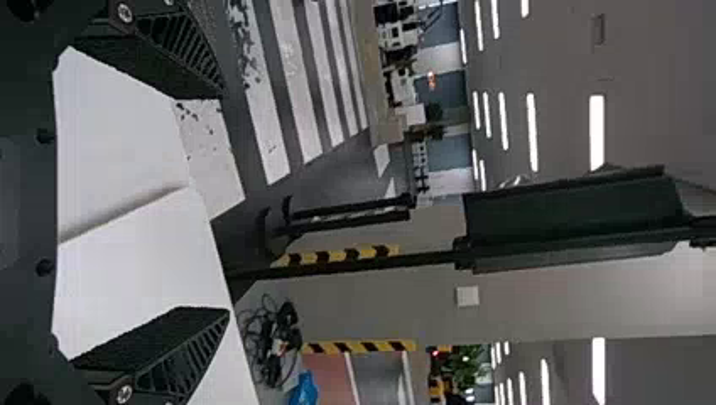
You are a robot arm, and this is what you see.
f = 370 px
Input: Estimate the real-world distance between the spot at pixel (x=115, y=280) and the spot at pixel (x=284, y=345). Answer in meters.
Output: 1.97 m
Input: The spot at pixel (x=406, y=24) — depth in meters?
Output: 8.74 m
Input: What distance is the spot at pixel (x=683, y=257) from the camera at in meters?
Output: 1.94 m
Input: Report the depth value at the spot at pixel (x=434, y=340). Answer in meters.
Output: 2.30 m
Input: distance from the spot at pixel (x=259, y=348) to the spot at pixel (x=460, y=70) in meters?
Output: 12.43 m
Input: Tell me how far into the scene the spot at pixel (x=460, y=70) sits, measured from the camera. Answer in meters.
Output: 12.55 m
